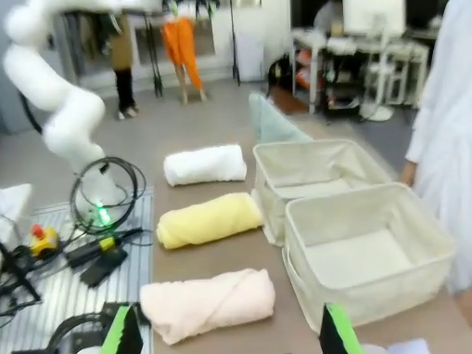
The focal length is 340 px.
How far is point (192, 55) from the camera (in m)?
3.370
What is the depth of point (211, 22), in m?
3.785
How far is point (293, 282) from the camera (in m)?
0.632
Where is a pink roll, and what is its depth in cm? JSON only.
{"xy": [209, 302], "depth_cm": 54.8}
